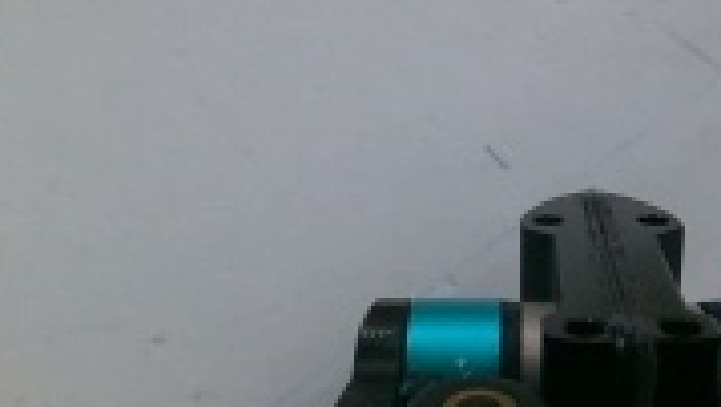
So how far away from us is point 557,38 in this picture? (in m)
0.16 meters or so.
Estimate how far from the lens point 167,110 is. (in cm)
It's roughly 16 centimeters from the lens.
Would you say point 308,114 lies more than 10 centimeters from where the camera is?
Yes
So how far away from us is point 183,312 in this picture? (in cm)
I'd say 14 centimeters.
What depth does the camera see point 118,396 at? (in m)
Roughly 0.13 meters from the viewpoint.
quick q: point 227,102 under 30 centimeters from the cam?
Yes
